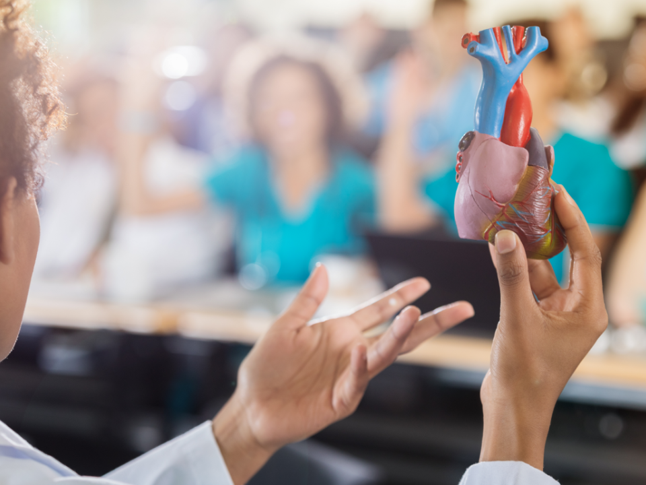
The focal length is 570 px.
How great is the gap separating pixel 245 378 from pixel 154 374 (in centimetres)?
149

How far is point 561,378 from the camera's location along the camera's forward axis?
489mm

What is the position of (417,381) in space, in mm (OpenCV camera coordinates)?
(310, 456, 1858)

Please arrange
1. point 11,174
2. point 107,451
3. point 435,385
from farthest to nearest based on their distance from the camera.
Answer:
1. point 107,451
2. point 435,385
3. point 11,174

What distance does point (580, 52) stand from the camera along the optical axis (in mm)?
2262

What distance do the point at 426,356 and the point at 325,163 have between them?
3.39ft

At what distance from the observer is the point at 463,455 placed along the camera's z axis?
179cm

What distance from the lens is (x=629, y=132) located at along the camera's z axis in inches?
91.3

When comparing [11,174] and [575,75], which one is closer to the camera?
[11,174]

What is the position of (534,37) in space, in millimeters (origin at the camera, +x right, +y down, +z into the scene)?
(182, -176, 487)

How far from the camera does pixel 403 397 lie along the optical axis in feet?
6.26

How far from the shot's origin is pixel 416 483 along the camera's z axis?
6.18ft

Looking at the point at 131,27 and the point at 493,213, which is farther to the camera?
the point at 131,27

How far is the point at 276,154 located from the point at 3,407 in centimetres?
145

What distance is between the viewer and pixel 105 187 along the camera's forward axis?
8.48ft

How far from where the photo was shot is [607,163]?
164 centimetres

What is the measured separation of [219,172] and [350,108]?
24.3 inches

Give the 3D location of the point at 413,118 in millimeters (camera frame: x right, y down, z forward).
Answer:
(369, -506, 2309)

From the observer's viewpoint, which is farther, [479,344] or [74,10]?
[74,10]

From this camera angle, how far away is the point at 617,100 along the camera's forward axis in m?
2.52

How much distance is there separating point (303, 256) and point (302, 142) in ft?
1.50

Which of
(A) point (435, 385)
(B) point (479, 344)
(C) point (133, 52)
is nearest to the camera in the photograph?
(B) point (479, 344)

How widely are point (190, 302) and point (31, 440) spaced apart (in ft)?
2.73
